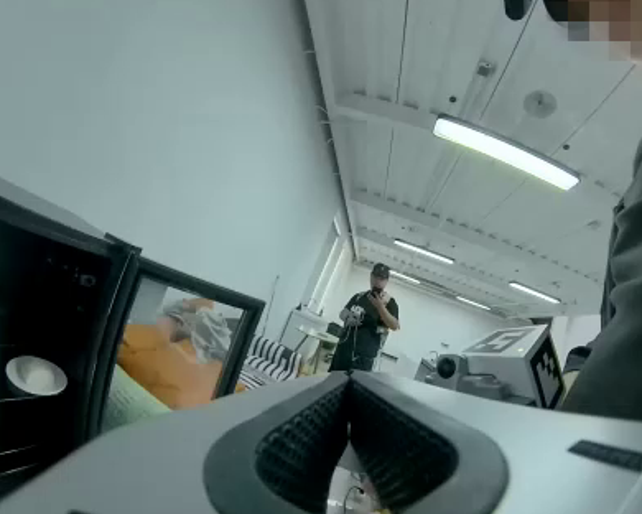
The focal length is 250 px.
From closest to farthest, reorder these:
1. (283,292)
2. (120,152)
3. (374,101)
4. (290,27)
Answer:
(120,152)
(290,27)
(374,101)
(283,292)

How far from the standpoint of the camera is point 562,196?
187.4cm

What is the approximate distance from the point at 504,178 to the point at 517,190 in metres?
0.24

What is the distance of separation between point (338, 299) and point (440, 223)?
8.129ft

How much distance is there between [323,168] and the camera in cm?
287.9

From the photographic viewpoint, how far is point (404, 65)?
157.1 centimetres

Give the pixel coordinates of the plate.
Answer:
(33, 376)

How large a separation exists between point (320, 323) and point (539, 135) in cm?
357.2

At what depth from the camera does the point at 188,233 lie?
135.1 centimetres

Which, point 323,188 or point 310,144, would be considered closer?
point 310,144

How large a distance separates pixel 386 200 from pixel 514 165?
7.656 feet

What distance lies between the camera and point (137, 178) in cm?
94.4

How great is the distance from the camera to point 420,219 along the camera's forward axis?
3.58m

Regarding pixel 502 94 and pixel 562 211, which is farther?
pixel 562 211

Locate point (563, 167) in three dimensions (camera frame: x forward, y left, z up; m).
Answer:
(1.206, -1.675, 0.622)

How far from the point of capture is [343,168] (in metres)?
3.15

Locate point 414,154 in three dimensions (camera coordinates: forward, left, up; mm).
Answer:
(2500, -1017, 1144)

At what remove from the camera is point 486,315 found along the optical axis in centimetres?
462.4
